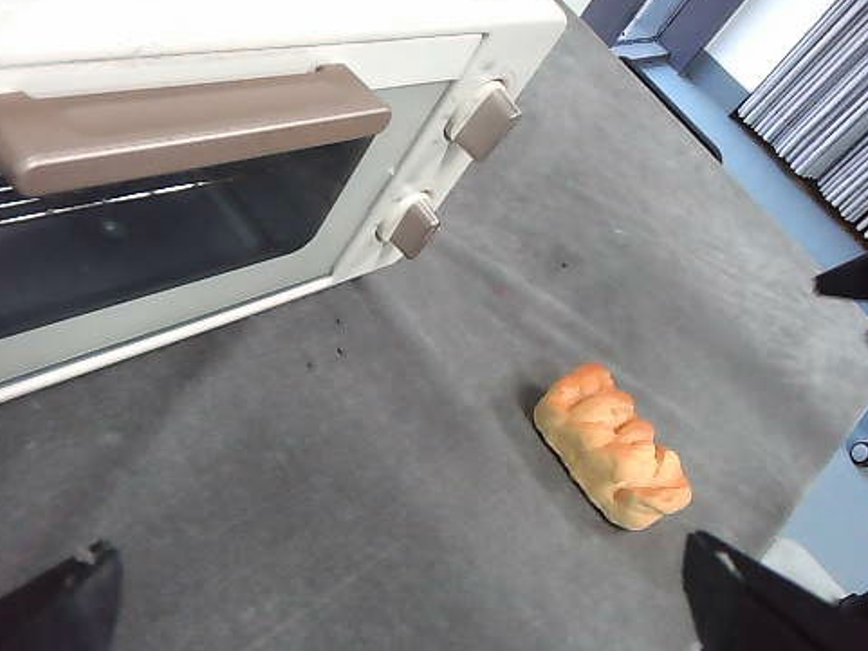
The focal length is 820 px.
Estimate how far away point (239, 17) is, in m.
0.247
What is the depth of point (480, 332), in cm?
55.5
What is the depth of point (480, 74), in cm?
37.0
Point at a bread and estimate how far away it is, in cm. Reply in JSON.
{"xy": [612, 446], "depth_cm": 48.4}
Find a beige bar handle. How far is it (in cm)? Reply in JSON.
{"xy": [177, 123], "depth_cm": 22.5}
